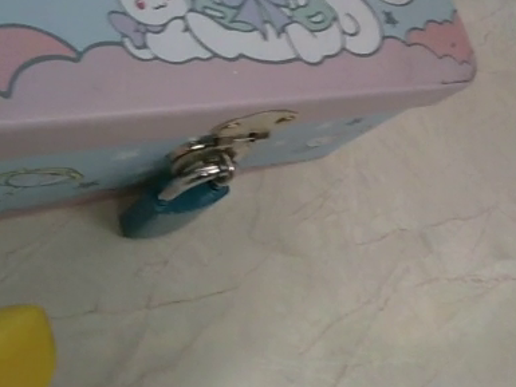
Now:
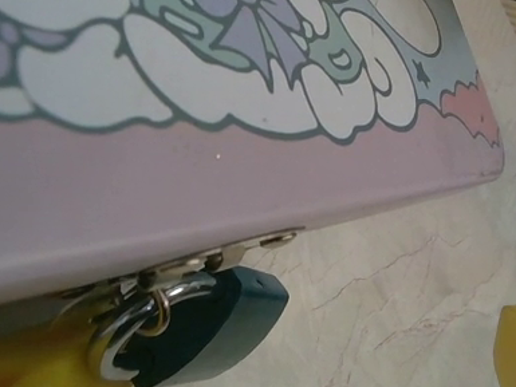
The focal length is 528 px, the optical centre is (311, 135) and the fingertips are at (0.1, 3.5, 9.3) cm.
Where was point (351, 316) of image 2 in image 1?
[394, 257]
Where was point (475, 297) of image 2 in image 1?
out of view
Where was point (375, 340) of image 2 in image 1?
[417, 280]
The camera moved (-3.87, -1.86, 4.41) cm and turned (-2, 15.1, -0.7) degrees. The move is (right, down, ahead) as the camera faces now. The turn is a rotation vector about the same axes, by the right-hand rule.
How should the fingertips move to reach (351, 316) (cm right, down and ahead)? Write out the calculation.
Match in image 1: (394, 257)
Lens distortion: small
Corrected for the turn = (394, 257) rotated by (2, -15.1, 0.7) degrees = (252, 237)
Parallax in x = 252 − 351 = -99 px
Pixels from centre = 252 − 311 = -59 px
Depth = (focal length × move right − pixels from centre × move ahead) ÷ parallax = (528 × (-3.87) − (-59) × 4.41) ÷ (-99) = (-2043.36 − (-260.19)) ÷ (-99) = -1783.17 ÷ (-99) = 18.0 cm
Right of the camera = (x − centre x) × depth ÷ focal length = (351 − 311) × 18.0 ÷ 528 = 1.4 cm
Down from the camera = (y − centre y) × depth ÷ focal length = (316 − 135) × 18.0 ÷ 528 = 6.2 cm
Offset = (right, down, depth) − fingertips = (1.4, 6.2, 18.0) − (0.1, 3.5, 9.3) = (1.3, 2.7, 8.7) cm
Is that point where the fingertips would close? no
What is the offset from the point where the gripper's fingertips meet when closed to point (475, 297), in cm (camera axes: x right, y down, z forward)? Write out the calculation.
Match in image 1: out of view, so can't triangulate
Depth ≈ 26.0 cm
Right of the camera = (x − centre x) × depth ÷ focal length = (475 − 311) × 26.0 ÷ 528 = 8.1 cm
Down from the camera = (y − centre y) × depth ÷ focal length = (297 − 135) × 26.0 ÷ 528 = 8.0 cm
Offset = (right, down, depth) − fingertips = (8.1, 8.0, 26.0) − (0.1, 3.5, 9.3) = (8.0, 4.5, 16.7) cm
Is that point where the fingertips would close? no
